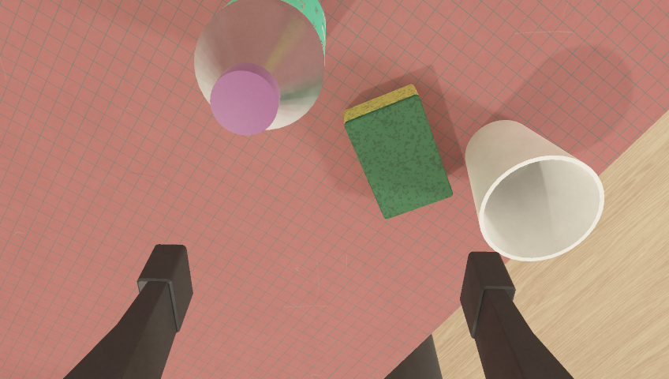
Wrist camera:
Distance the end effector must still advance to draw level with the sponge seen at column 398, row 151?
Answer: roughly 25.7 centimetres
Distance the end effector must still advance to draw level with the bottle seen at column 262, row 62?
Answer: roughly 12.9 centimetres
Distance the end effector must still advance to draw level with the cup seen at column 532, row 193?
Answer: roughly 25.8 centimetres
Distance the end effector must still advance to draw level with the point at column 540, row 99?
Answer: roughly 29.2 centimetres
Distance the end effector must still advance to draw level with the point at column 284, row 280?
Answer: roughly 28.5 centimetres
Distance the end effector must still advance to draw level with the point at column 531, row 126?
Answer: roughly 29.1 centimetres
